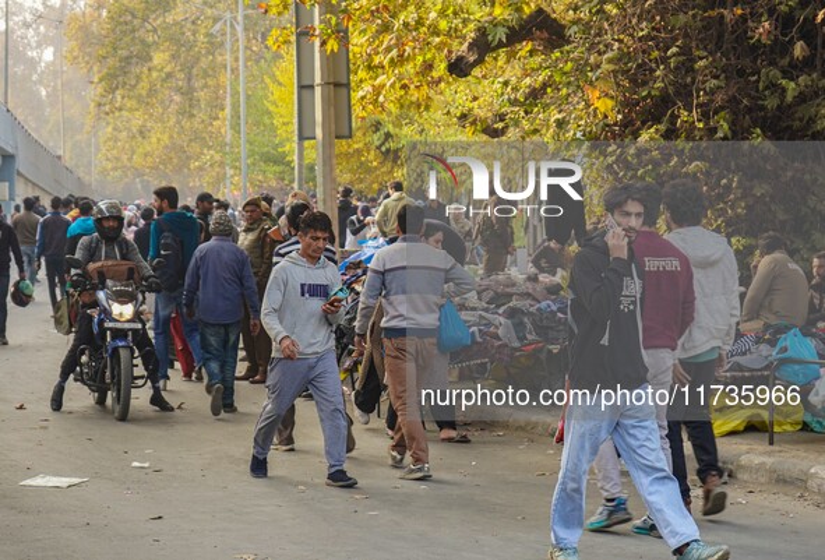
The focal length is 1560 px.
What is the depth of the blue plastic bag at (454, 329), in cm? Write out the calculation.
Opposite edges: (449, 299), (449, 353)
Physical size: about 39.0 cm
Apparent size = 353 - 299 = 54 px
Depth = focal length * physical size / apparent size = 1560 * 39.0 / 54 = 1126.7 cm
